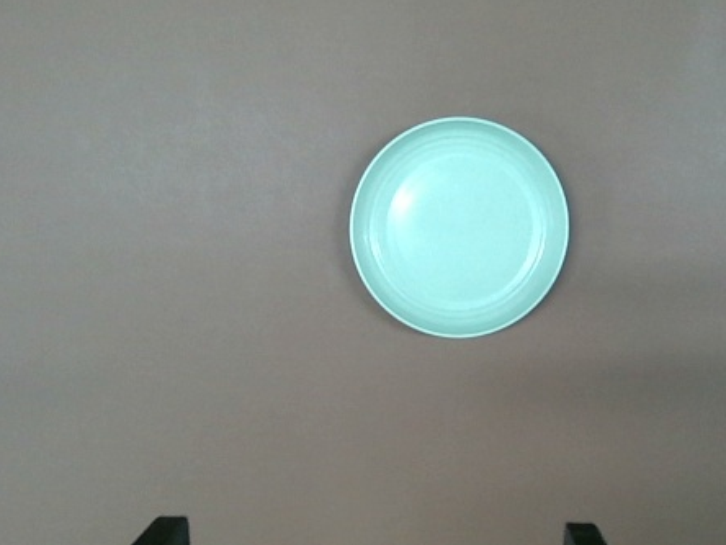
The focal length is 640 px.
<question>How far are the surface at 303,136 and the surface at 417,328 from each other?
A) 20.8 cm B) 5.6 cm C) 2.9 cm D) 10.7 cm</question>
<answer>A) 20.8 cm</answer>
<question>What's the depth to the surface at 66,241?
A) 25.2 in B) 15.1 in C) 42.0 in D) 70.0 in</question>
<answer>A) 25.2 in</answer>
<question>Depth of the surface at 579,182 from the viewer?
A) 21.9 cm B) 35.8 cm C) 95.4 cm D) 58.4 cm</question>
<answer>D) 58.4 cm</answer>
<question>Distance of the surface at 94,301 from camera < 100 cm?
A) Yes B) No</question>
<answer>A) Yes</answer>
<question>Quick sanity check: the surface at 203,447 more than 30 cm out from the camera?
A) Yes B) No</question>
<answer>A) Yes</answer>
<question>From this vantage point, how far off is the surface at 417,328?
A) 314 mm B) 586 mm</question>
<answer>B) 586 mm</answer>
